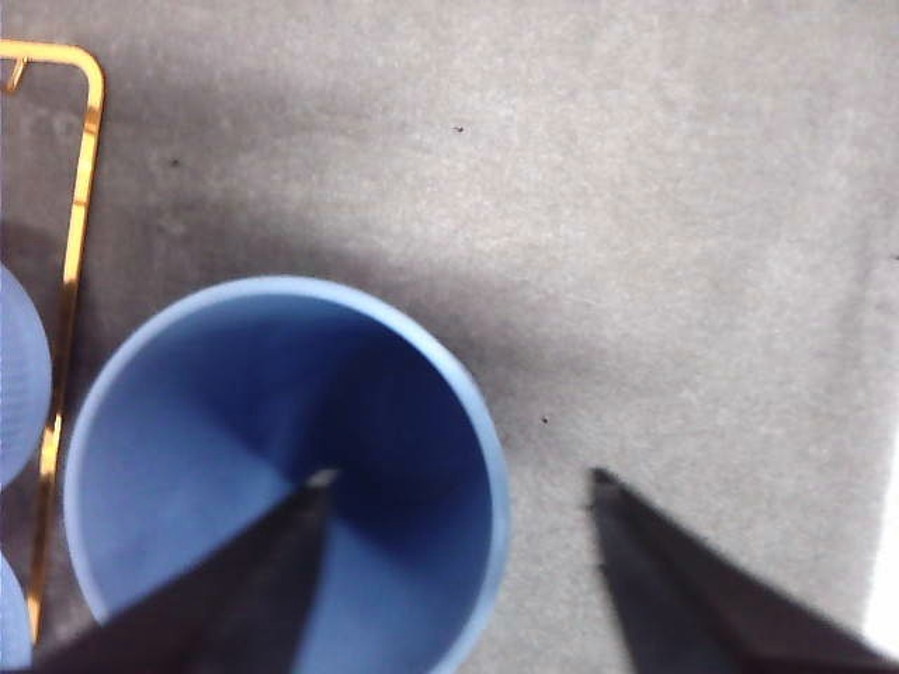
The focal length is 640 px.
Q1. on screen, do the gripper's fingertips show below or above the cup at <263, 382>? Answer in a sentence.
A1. In the picture, the gripper's fingertips are below the cup at <263, 382>.

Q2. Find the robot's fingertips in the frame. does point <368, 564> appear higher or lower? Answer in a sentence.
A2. In the frame, point <368, 564> appears lower than the robot's fingertips.

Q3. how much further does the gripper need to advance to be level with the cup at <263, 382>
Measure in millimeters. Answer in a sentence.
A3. The fingertips would draw level with the cup at <263, 382> after a forward move of 58 millimeters.

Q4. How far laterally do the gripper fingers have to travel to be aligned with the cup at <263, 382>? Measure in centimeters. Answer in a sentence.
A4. Lining my fingers up with the cup at <263, 382> takes a sideways move of 5.6 centimeters left.

